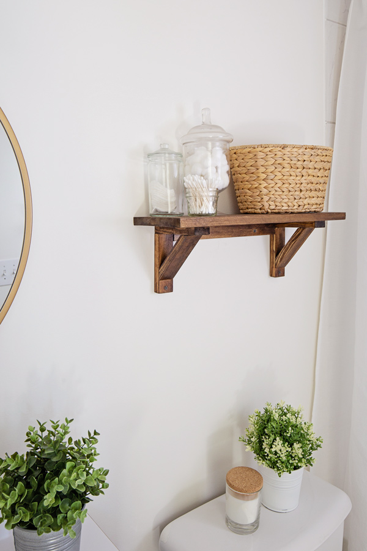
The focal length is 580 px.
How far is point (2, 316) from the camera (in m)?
1.058
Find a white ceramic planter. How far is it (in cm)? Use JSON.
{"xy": [281, 489], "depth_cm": 132.8}
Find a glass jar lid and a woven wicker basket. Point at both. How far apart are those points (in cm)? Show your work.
Glass jar lid: pixel (207, 131), depth ≈ 118.3 cm
Woven wicker basket: pixel (281, 177), depth ≈ 122.9 cm
Difference across the image ≈ 17.9 cm
Depth difference = 122.9 - 118.3 = 4.6 cm
Straight-line distance = √(difference across the image² + depth difference²) = √(17.9² + 4.6²) = 18.5 cm
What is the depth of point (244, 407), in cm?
147.6
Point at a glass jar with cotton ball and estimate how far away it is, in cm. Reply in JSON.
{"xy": [205, 166], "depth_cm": 115.5}
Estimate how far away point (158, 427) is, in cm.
130.3
